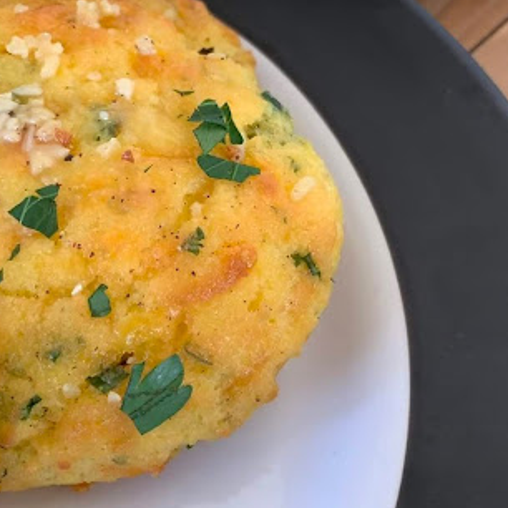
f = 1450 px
the chopped parsley garnish near 155,394 grip opening	1cm.
